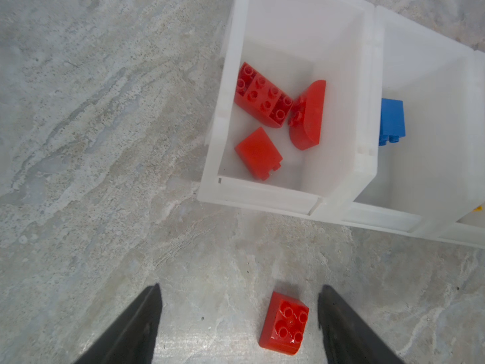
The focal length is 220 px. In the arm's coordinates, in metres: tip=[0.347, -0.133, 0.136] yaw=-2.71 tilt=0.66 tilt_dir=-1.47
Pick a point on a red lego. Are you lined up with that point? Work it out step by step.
Red lego: pixel (287, 314)
Where the gripper would land, going straight down: (204, 246)
Error right in the picture ≈ 0.075 m
Error up in the picture ≈ -0.057 m
Picture right, in the arm's axes = (cos(yaw), sin(yaw)) = (cos(-2.71), sin(-2.71)) = (-0.908, -0.418)
Picture up, in the arm's axes = (-sin(yaw), cos(yaw)) = (0.418, -0.908)
Move = error right × picture right + error up × picture up = 0.075 × (-0.908, -0.418) + (-0.057) × (0.418, -0.908) = (-0.092, 0.020) m
New position = tip + move = (0.347, -0.133) + (-0.092, 0.020) = (0.255, -0.113) m
Length of the move = √((-0.092)² + 0.020²) = 0.094 m
Lined up (within 0.02 m)? 0.094 ≥ 0.02, so no
